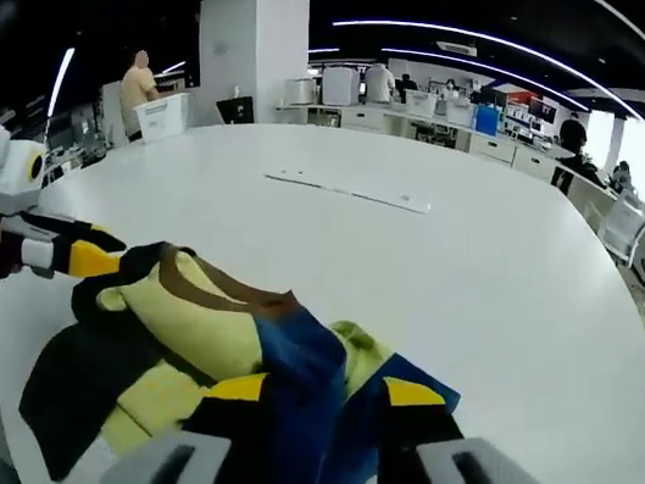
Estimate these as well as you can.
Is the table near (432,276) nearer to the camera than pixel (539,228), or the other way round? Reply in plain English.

I'd say the table near (432,276).

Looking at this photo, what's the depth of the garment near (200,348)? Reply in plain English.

Looks like 0.132 m.

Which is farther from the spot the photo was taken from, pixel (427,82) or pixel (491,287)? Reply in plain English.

Pixel (427,82), it's more distant.

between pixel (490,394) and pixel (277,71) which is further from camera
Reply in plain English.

pixel (277,71)

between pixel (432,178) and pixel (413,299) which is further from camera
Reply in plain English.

Pixel (432,178) is the more distant one.

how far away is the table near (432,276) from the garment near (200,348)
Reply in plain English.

About 0.210 m apart.

